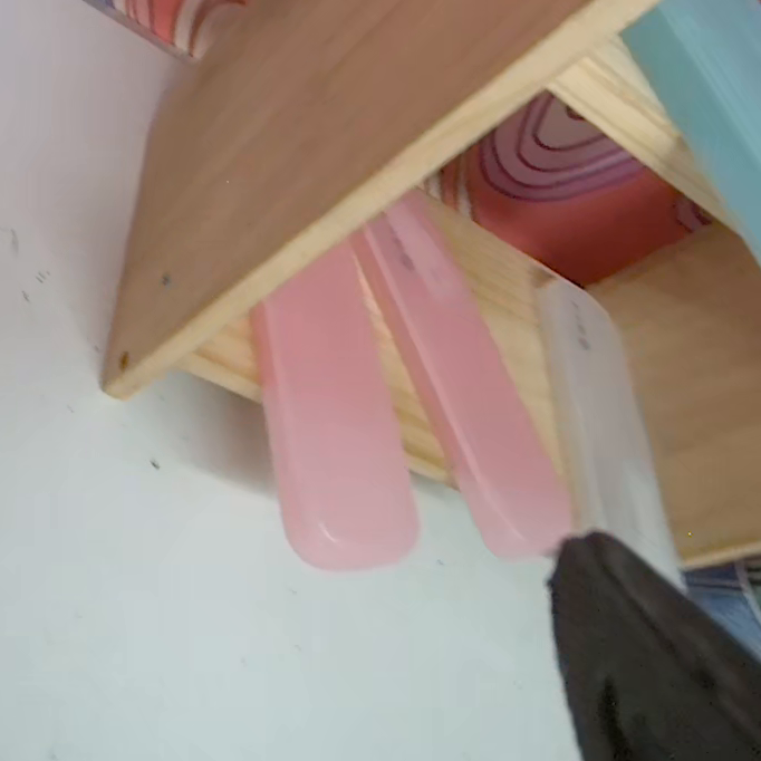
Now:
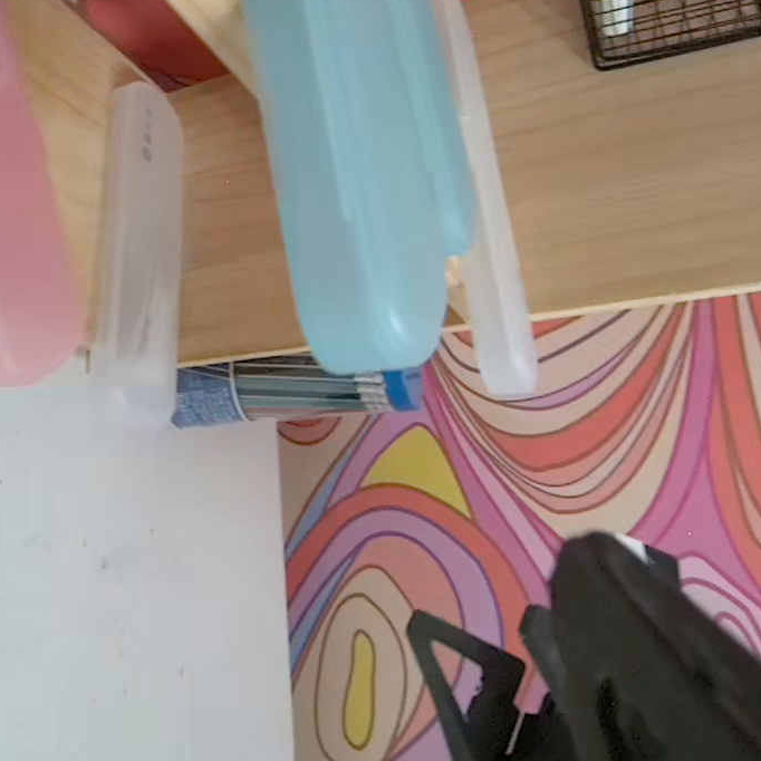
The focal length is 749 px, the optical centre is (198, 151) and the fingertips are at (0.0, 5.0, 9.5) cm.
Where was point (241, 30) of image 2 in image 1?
[688, 156]
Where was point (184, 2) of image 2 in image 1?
[640, 148]
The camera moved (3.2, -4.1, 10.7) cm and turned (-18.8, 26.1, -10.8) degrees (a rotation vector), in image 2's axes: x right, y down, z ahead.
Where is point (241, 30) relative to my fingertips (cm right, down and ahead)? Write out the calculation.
Same point in image 1: (688, 156)
Lens distortion: small
Corrected for the turn = (688, 156) rotated by (18.8, -26.1, 10.8) degrees = (313, -29)
Parallax in x = 313 - 241 = 72 px
Pixels from centre = 313 - 198 = 115 px
Depth = (focal length × move right - pixels from centre × move ahead) / parallax = (749 × 3.2 - 115 × 10.7) / 72 = (2396.8 - 1230.5) / 72 = 1166.3 / 72 = 16.2 cm
Right of the camera ≈ 0.9 cm
Down from the camera ≈ -2.4 cm
From the fingertips = (right, down, depth) - fingertips = (0.9, -2.4, 16.2) - (0.0, 5.0, 9.5) = (0.9, -7.4, 6.7) cm
Is that point where the fingertips would close? no
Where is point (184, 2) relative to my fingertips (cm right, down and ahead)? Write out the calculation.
Same point in image 1: (640, 148)
Lens distortion: small
Corrected for the turn = (640, 148) rotated by (18.8, -26.1, 10.8) degrees = (280, -45)
Parallax in x = 280 - 184 = 96 px
Pixels from centre = 280 - 198 = 82 px
Depth = (focal length × move right - pixels from centre × move ahead) / parallax = (749 × 3.2 - 82 × 10.7) / 96 = (2396.8 - 877.4) / 96 = 1519.4 / 96 = 15.8 cm
Right of the camera ≈ -0.3 cm
Down from the camera ≈ -2.9 cm
From the fingertips = (right, down, depth) - fingertips = (-0.3, -2.9, 15.8) - (0.0, 5.0, 9.5) = (-0.3, -7.9, 6.3) cm
Is that point where the fingertips would close? no
